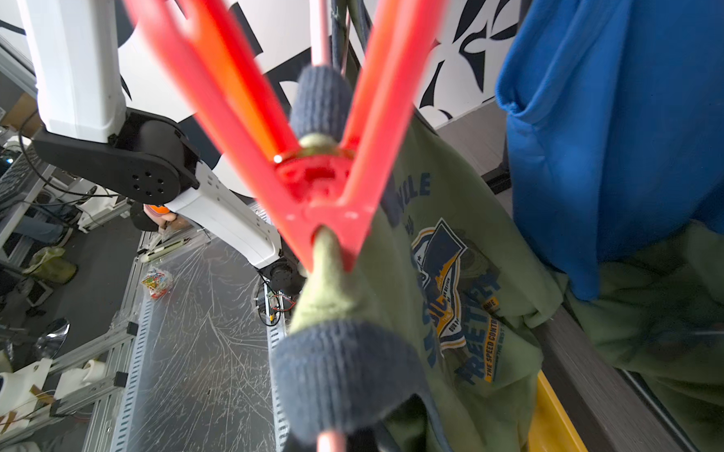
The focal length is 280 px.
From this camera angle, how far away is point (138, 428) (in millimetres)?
537

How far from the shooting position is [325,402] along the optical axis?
0.180 feet

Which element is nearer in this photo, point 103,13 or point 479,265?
point 103,13

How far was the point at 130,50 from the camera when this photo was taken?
1.553ft

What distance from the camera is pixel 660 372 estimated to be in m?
0.28

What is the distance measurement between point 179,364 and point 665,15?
83.0cm

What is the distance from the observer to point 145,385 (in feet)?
1.92

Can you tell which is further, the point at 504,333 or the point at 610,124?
the point at 504,333

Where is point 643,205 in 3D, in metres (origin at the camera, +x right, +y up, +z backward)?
(0.310, 0.022, -0.332)

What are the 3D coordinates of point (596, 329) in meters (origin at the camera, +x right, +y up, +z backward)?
(0.300, -0.124, -0.382)

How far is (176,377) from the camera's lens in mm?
575

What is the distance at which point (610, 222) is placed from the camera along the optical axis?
351mm

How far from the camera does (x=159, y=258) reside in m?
0.80

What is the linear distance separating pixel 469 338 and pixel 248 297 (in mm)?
484

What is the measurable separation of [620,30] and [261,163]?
0.25 m

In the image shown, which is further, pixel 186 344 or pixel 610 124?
pixel 186 344

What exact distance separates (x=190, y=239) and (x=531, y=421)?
0.88 meters

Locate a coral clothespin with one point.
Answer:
(323, 185)
